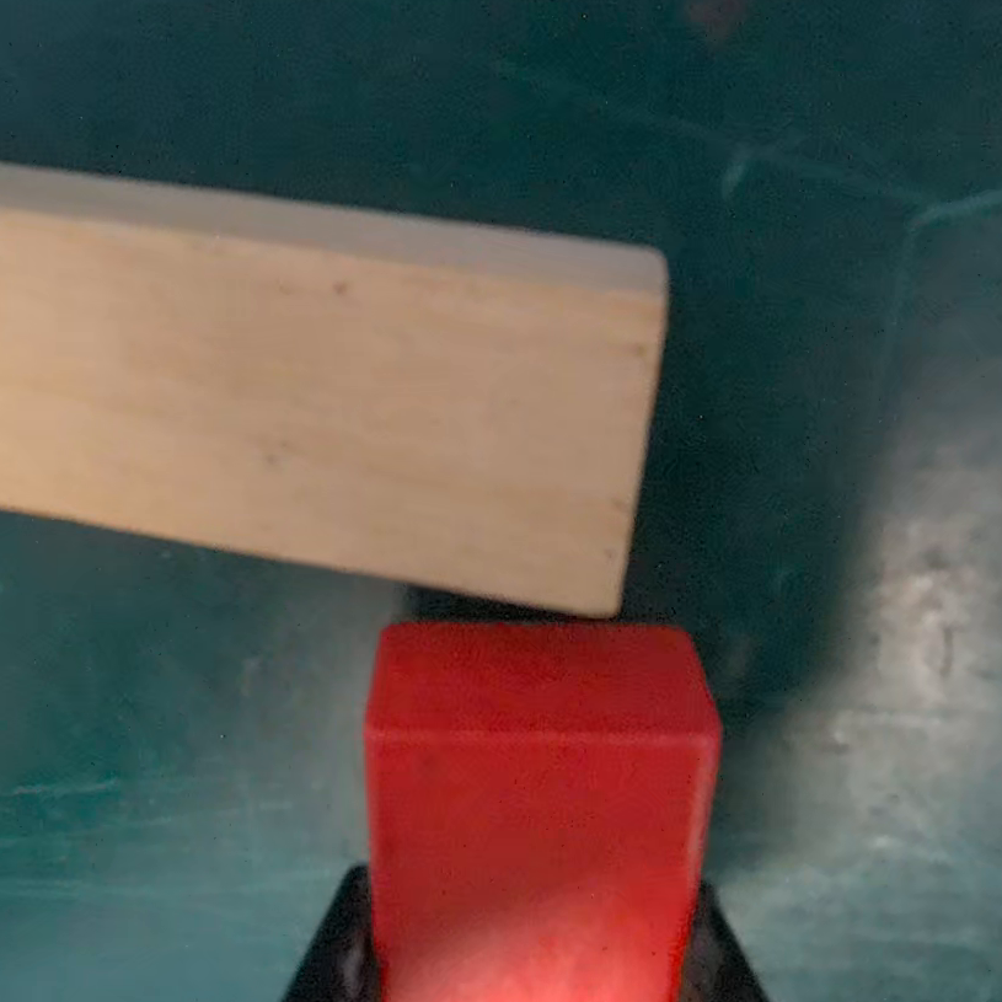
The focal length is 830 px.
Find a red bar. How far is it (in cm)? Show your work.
Position in the image: (542, 737)
Edges: (373, 904), (694, 904)
Apparent size = 694 - 373 = 321 px
Actual size ~ 2.8 cm
Distance = focal length * actual size / apparent size = 830 * 2.8 / 321 = 7.2 cm
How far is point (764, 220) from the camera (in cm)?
6.7
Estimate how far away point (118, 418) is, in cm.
6.5
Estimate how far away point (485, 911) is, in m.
0.073
